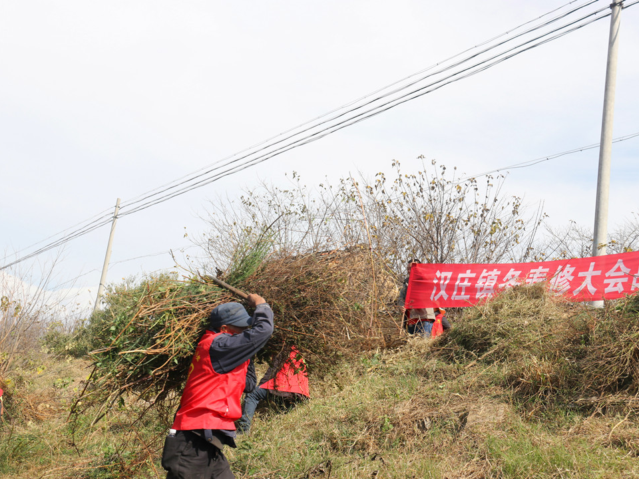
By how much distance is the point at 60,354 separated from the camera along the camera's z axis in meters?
12.5

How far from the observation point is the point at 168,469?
3325mm

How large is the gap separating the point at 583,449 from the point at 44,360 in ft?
29.2

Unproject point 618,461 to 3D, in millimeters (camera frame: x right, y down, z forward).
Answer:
(2160, 1608, 3701)

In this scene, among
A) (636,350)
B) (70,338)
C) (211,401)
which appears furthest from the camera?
(70,338)

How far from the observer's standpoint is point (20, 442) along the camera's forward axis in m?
5.97

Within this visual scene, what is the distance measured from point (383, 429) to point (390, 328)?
1748 millimetres

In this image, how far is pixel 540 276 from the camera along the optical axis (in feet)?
25.2

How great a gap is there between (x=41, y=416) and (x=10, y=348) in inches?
42.9

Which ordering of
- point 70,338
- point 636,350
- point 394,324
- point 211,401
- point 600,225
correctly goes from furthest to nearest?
point 70,338 → point 600,225 → point 394,324 → point 636,350 → point 211,401

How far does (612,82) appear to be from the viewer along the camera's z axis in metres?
7.52

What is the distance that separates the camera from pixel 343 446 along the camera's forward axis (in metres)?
4.76

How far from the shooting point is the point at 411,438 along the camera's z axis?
15.4 ft

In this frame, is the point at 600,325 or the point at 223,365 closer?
the point at 223,365

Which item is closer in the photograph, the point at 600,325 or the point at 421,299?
the point at 600,325

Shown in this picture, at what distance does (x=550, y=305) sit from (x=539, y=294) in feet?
0.92

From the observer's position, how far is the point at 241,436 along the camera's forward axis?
5.25 meters

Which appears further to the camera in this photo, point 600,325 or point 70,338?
point 70,338

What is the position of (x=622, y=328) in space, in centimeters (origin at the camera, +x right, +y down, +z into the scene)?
(286, 84, 483)

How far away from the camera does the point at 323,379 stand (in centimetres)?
543

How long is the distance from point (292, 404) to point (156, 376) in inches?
98.5

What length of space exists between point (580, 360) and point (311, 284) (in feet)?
9.35

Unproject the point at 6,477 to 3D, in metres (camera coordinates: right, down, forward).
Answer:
(-3.40, 2.59, 5.42)
